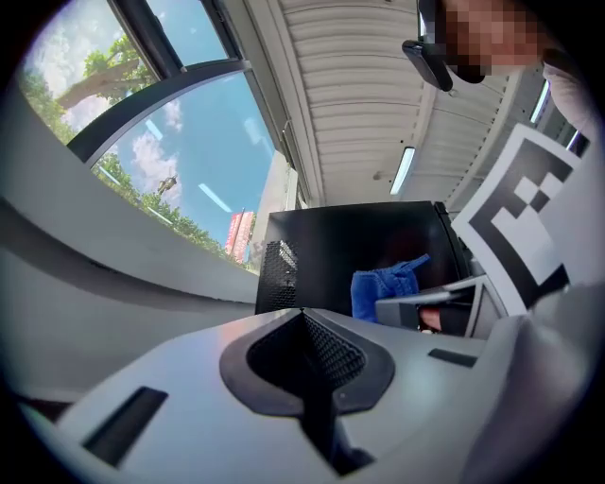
At which pixel can you see the cloth, and how far away, in millimetres? Not visible? Then just say absent.
(387,291), 138mm
